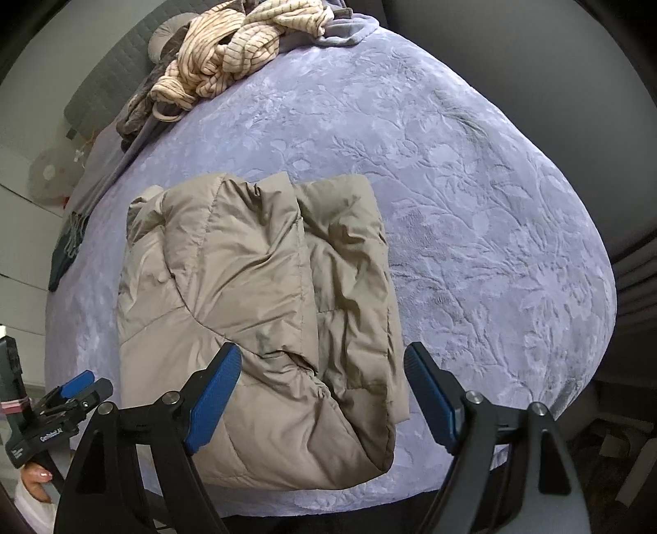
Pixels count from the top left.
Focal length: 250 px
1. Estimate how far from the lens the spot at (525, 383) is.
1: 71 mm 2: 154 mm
2
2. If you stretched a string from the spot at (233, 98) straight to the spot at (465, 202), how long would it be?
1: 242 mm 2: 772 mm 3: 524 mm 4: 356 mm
3
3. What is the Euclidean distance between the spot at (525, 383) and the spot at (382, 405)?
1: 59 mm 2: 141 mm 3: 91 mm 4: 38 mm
2
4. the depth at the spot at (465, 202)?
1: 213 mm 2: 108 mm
1
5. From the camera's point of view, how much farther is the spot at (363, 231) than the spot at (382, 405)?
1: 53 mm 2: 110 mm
1
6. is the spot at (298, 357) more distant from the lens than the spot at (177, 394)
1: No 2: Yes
2
